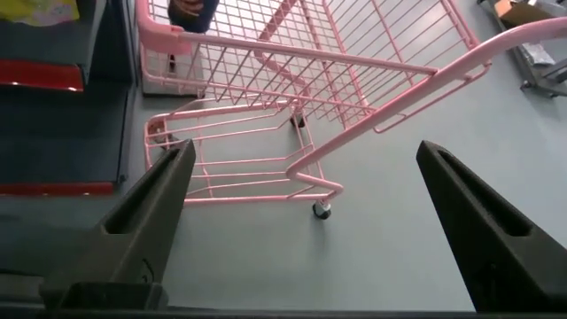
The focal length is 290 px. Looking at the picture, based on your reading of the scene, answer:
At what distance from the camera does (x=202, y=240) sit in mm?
907

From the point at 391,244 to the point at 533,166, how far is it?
126.3 cm

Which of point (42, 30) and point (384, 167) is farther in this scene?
point (384, 167)

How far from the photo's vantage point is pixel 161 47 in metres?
0.30

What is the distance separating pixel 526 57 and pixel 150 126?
253.8 centimetres

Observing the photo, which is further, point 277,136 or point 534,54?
point 534,54

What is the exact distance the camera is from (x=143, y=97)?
1.03m

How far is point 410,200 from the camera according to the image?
4.190 feet

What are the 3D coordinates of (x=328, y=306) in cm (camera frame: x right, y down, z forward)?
(15.3, 48.8, 97.6)

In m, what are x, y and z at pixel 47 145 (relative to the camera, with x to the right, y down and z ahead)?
(-0.608, -0.039, 0.752)

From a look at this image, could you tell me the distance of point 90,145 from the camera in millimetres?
791

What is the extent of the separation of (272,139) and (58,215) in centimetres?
69.9

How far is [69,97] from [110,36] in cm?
23.2

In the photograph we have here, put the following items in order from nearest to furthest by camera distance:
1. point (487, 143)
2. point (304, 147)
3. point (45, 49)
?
point (45, 49)
point (304, 147)
point (487, 143)

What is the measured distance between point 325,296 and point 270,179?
1.428 feet

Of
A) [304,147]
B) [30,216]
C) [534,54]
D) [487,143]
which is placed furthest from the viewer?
[534,54]

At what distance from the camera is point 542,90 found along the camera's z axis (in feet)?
6.78

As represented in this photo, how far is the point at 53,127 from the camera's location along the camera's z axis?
30.60 inches

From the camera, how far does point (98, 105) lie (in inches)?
33.25

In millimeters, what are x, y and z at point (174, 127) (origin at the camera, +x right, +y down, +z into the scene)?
(-371, -114, 996)

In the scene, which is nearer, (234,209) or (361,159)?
(234,209)

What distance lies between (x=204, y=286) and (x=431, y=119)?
136.4 centimetres

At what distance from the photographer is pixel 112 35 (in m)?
0.74
